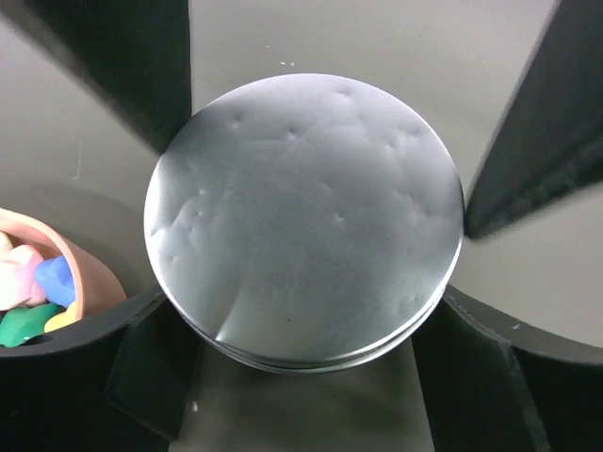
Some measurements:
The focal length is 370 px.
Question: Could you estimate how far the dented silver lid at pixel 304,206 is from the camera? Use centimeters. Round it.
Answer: About 9 cm.

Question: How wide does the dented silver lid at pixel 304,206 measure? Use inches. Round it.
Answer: About 3 in.

